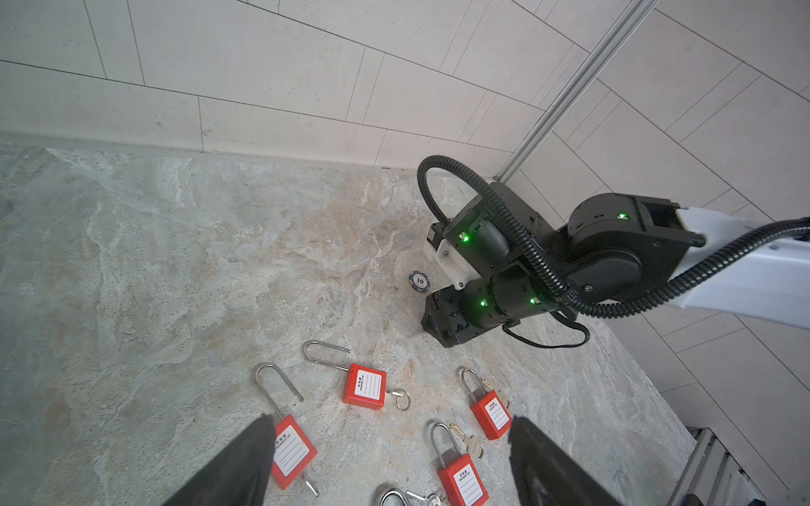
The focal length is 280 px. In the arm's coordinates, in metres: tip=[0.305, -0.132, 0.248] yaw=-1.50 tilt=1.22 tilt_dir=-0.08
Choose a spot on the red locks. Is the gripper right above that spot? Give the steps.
Red locks: at (366, 388)
Where the gripper would land: (285, 500)
Gap right in the picture ≈ 0.065 m
Gap up in the picture ≈ 0.097 m
Picture right, in the arm's axes = (cos(yaw), sin(yaw)) = (cos(-1.50), sin(-1.50)) = (0.071, -0.997)
Picture up, in the arm's axes = (-sin(yaw), cos(yaw)) = (0.997, 0.071)
Move = gap right × picture right + gap up × picture up = 0.065 × (0.071, -0.997) + 0.097 × (0.997, 0.071) = (0.101, -0.058) m
Target = tip + move = (0.305, -0.132) + (0.101, -0.058) = (0.406, -0.190) m
Distance to move = √(0.101² + (-0.058)²) = 0.116 m
Lined up (within 0.02 m)? 0.116 ≥ 0.02, so no
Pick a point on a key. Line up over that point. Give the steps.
Key: at (473, 447)
Where the gripper would land: (285, 500)
Gap right in the picture ≈ 0.220 m
Gap up in the picture ≈ 0.055 m
Picture right, in the arm's axes = (cos(yaw), sin(yaw)) = (cos(-1.50), sin(-1.50)) = (0.071, -0.997)
Picture up, in the arm's axes = (-sin(yaw), cos(yaw)) = (0.997, 0.071)
Move = gap right × picture right + gap up × picture up = 0.220 × (0.071, -0.997) + 0.055 × (0.997, 0.071) = (0.070, -0.215) m
Target = tip + move = (0.305, -0.132) + (0.070, -0.215) = (0.375, -0.347) m
Distance to move = √(0.070² + (-0.215)²) = 0.226 m
Already lined up (within 0.02 m)? 0.226 ≥ 0.02, so no
